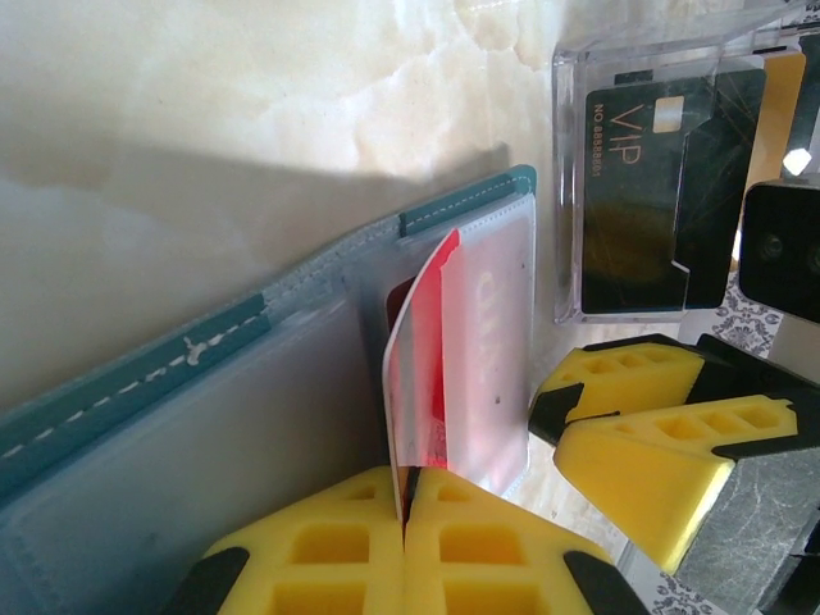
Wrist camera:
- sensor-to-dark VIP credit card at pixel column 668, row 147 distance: 0.170m.
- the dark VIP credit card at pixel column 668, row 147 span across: 0.053m.
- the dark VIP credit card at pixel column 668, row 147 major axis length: 0.085m.
